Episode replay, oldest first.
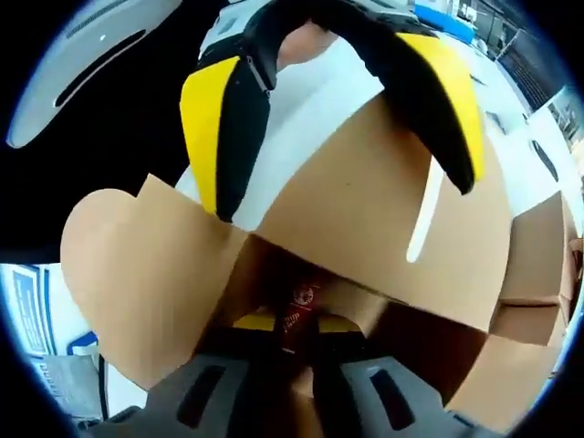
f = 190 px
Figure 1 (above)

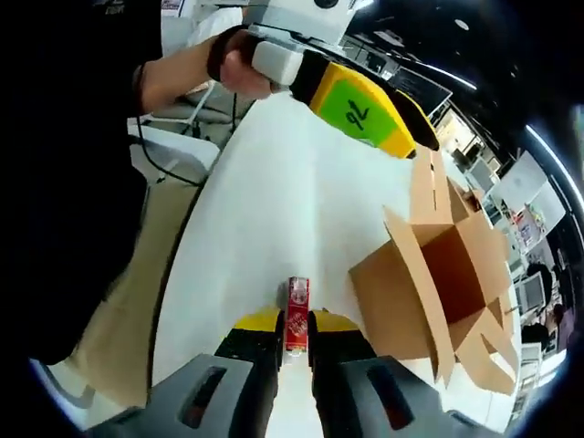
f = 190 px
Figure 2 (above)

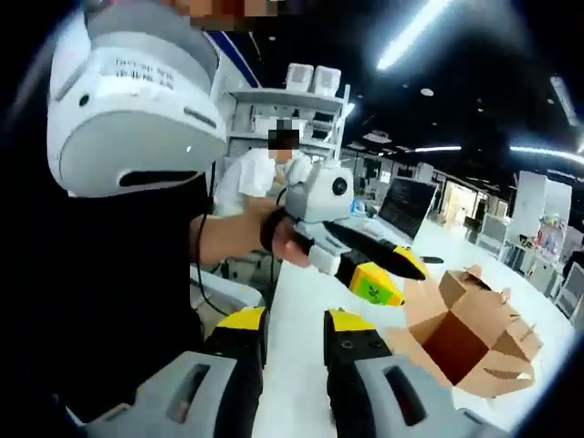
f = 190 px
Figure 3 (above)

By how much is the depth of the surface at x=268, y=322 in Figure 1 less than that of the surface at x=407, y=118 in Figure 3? 317.2 cm
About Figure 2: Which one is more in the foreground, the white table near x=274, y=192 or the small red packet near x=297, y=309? The small red packet
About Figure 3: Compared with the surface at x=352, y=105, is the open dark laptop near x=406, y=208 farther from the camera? No
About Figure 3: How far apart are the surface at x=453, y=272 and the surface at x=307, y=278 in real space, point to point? 32.3 cm
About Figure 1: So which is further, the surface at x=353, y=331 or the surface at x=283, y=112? The surface at x=283, y=112
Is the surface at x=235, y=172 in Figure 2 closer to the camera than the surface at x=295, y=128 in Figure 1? No
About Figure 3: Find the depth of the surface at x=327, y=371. 18.1 cm
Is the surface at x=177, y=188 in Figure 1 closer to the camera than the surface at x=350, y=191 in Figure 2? Yes
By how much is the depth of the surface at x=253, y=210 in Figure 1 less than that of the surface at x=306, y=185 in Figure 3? 6.5 cm
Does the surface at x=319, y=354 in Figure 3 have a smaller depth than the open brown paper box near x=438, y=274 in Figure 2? No
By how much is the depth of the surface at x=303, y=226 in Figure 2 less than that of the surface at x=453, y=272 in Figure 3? 10.2 cm
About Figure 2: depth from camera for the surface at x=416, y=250 10.6 cm
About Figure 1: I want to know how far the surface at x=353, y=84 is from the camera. 18.0 cm
